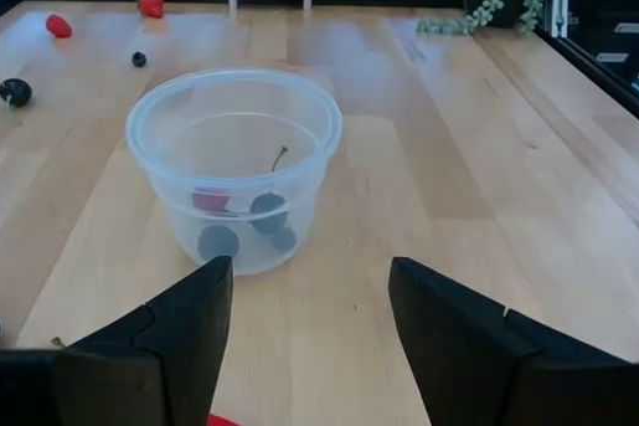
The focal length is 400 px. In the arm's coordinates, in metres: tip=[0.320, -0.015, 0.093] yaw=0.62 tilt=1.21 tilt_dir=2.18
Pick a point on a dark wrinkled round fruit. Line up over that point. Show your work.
Dark wrinkled round fruit: at (217, 244)
Where the gripper would land: (296, 425)
Gap right in the picture ≈ -0.039 m
Gap up in the picture ≈ 0.071 m
Picture right, in the arm's axes = (cos(yaw), sin(yaw)) = (cos(0.62), sin(0.62)) = (0.814, 0.581)
Picture up, in the arm's axes = (-sin(yaw), cos(yaw)) = (-0.581, 0.814)
Move = gap right × picture right + gap up × picture up = -0.039 × (0.814, 0.581) + 0.071 × (-0.581, 0.814) = (-0.073, 0.035) m
Goal = tip + move = (0.320, -0.015) + (-0.073, 0.035) = (0.247, 0.020) m
Distance to move = √((-0.073)² + 0.035²) = 0.081 m
Lined up before moving (within 0.02 m)? 0.081 ≥ 0.02, so no
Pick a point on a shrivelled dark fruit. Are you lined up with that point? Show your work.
Shrivelled dark fruit: at (138, 58)
Where the gripper would land: (296, 425)
Gap right in the picture ≈ -0.157 m
Gap up in the picture ≈ 0.357 m
Picture right, in the arm's axes = (cos(yaw), sin(yaw)) = (cos(0.62), sin(0.62)) = (0.814, 0.581)
Picture up, in the arm's axes = (-sin(yaw), cos(yaw)) = (-0.581, 0.814)
Move = gap right × picture right + gap up × picture up = -0.157 × (0.814, 0.581) + 0.357 × (-0.581, 0.814) = (-0.335, 0.199) m
Goal = tip + move = (0.320, -0.015) + (-0.335, 0.199) = (-0.015, 0.184) m
Distance to move = √((-0.335)² + 0.199²) = 0.390 m
Lined up (within 0.02 m)? 0.390 ≥ 0.02, so no
